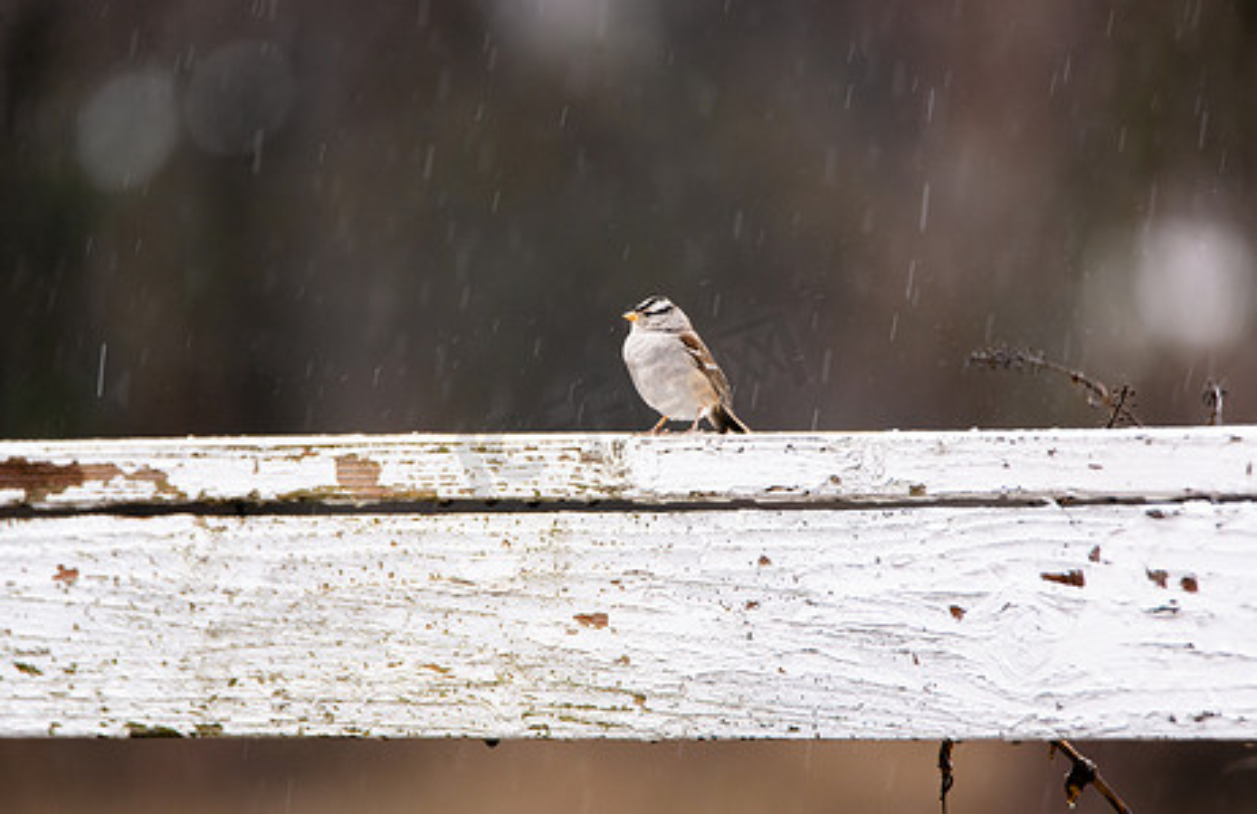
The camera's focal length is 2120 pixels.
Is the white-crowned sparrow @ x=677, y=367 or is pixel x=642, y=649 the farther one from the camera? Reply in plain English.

Of the white-crowned sparrow @ x=677, y=367 and pixel x=642, y=649, the one sitting further away is the white-crowned sparrow @ x=677, y=367.

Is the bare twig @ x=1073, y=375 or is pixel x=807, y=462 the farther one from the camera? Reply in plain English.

Of the bare twig @ x=1073, y=375 and pixel x=807, y=462, the one sitting further away is the bare twig @ x=1073, y=375.

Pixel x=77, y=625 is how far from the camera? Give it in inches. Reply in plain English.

Pixel x=77, y=625 is at a depth of 52.9 inches.

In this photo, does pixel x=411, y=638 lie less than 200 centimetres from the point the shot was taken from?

Yes

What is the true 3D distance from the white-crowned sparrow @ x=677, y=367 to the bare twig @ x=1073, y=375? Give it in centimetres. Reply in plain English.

In the real scene, the white-crowned sparrow @ x=677, y=367 and the bare twig @ x=1073, y=375 are separated by 49.8 centimetres, point to point.

